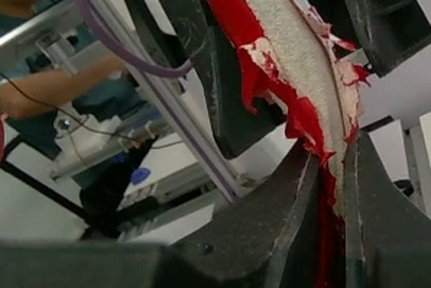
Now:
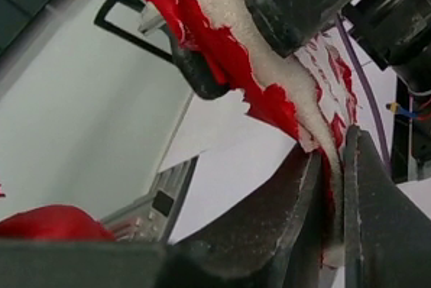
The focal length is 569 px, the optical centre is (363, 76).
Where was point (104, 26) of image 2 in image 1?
[2, 166]
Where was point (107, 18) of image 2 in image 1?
[9, 158]
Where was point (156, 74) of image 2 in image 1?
[38, 217]
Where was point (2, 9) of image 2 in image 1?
out of view
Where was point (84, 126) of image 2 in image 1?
out of view
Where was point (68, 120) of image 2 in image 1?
out of view
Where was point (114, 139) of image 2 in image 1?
out of view
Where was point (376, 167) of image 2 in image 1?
on the gripper
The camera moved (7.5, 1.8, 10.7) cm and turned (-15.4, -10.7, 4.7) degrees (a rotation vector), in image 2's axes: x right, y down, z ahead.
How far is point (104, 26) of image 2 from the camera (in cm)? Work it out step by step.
Match in image 1: (2, 166)
Lens distortion: too large to triangulate
Depth by eye ≈ 184.8 cm
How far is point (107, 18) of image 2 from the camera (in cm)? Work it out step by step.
Match in image 1: (9, 158)
Lens distortion: too large to triangulate
Depth by eye ≈ 190.5 cm
